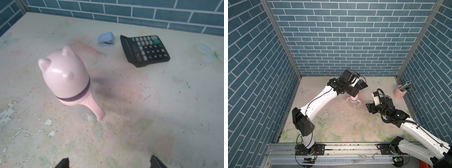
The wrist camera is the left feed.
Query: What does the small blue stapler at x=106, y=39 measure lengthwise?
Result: 0.06 m
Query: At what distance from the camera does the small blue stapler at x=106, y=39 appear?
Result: 0.41 m
